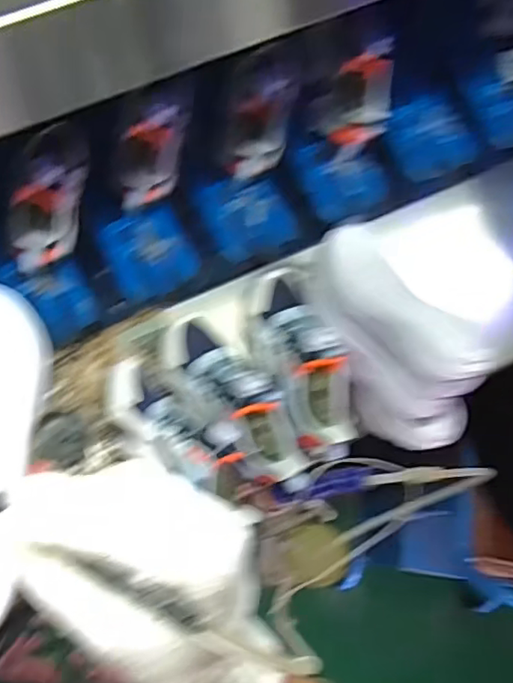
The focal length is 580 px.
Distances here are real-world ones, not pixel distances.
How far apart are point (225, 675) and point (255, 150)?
2.079 feet

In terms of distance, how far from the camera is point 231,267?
788 mm

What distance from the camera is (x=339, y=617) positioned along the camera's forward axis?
1.385 metres

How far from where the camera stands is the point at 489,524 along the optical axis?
971 mm

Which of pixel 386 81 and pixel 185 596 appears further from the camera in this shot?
pixel 386 81

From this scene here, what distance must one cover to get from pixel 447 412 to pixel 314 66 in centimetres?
48.2

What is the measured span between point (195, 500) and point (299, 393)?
0.382 meters

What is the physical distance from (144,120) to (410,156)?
0.386 m

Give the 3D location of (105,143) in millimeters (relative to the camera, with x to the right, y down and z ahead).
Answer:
(-189, -227, 746)

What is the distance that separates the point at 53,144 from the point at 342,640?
4.325 feet

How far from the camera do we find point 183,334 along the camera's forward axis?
64.7 cm

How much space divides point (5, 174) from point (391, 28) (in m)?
0.493

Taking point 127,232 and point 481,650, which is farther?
point 481,650

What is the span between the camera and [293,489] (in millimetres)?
585

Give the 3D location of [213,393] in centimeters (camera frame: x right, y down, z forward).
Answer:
(-4.9, 6.0, 62.0)

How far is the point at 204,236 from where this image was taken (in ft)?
2.569

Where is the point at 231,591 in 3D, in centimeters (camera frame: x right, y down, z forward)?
(-1.0, 10.5, 22.7)

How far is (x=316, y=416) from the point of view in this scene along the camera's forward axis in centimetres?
64.2

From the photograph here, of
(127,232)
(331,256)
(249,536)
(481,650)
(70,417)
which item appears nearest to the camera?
(249,536)

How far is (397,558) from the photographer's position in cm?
116.0

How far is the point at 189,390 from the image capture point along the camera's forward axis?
62.8 cm

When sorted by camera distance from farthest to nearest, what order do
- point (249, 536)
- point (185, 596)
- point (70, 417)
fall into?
point (70, 417)
point (249, 536)
point (185, 596)
